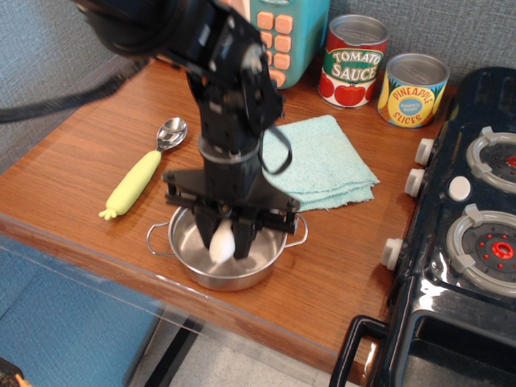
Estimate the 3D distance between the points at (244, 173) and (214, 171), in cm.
2.1
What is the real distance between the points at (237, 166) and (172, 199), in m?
0.078
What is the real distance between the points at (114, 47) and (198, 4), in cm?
4.2
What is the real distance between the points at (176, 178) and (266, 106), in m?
0.099
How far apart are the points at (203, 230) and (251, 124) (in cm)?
11.3
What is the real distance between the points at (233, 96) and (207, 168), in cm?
5.5
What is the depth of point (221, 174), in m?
0.327
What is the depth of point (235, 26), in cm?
23.7
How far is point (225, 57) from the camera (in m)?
0.241
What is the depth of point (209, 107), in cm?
29.3
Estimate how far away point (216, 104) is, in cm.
28.9
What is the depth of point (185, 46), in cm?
22.0
